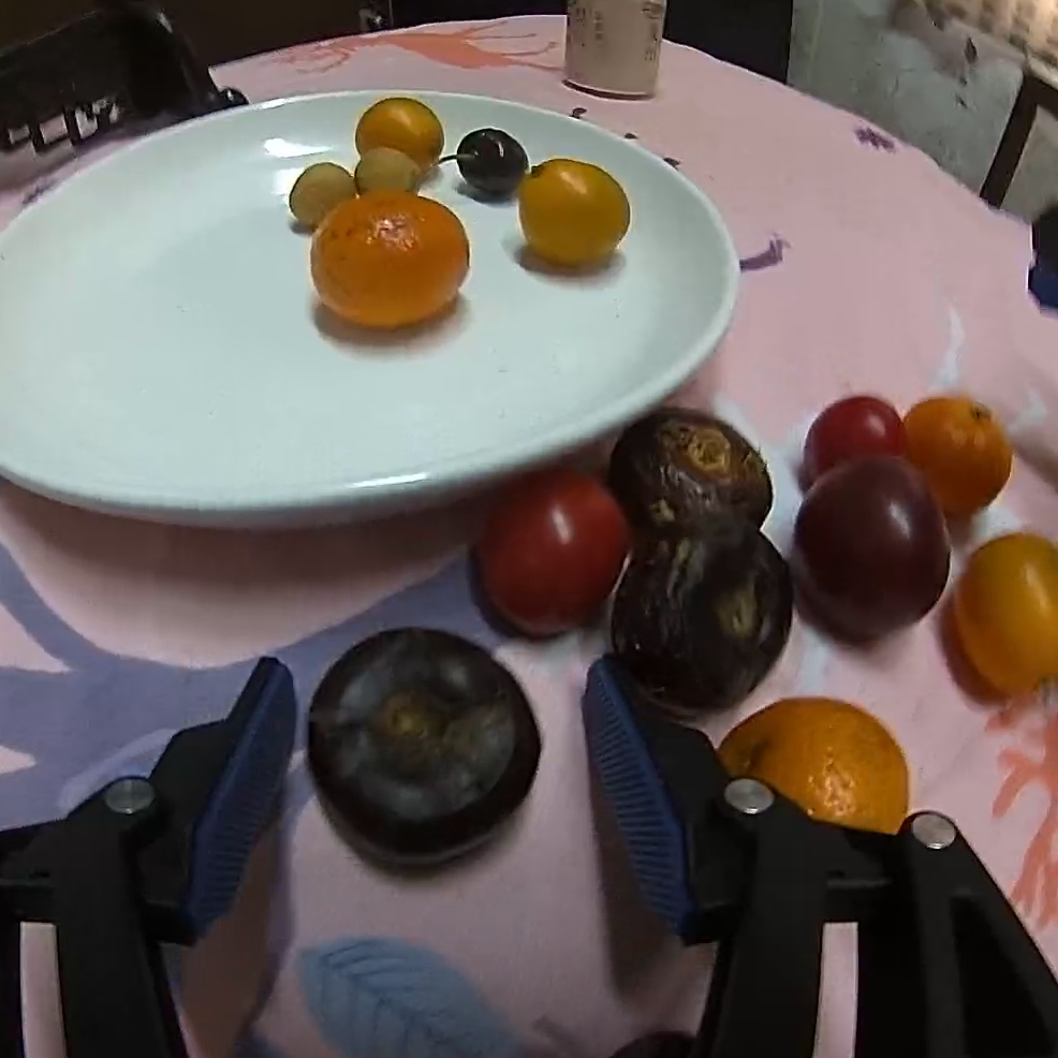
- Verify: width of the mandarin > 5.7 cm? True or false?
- False
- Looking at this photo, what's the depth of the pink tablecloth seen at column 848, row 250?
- 24.1 cm
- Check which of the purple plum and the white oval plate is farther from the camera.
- The white oval plate
